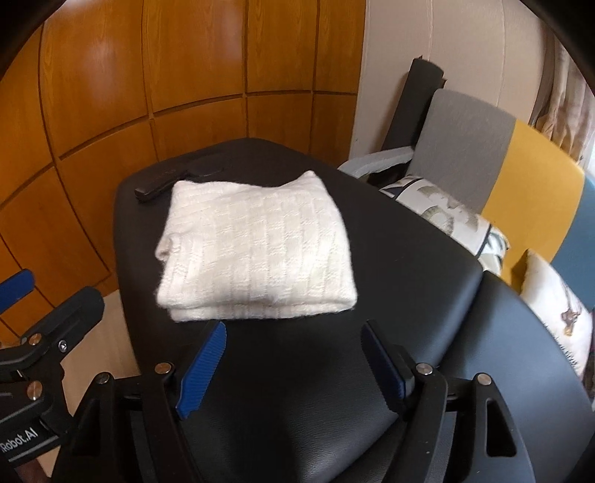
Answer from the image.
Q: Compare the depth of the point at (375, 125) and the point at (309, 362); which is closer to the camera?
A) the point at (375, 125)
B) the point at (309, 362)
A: B
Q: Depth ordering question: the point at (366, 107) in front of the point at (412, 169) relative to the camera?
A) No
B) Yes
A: A
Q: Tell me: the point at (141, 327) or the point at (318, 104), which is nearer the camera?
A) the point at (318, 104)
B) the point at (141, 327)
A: B
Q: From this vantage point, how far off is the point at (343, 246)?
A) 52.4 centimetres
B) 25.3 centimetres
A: B
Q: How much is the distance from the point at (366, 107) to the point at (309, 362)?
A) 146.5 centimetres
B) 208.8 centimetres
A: A
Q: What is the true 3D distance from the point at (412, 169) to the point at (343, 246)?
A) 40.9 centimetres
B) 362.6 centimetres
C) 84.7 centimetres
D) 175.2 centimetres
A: C
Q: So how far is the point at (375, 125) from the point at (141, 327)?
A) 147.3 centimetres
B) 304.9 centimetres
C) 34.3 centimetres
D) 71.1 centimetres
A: A
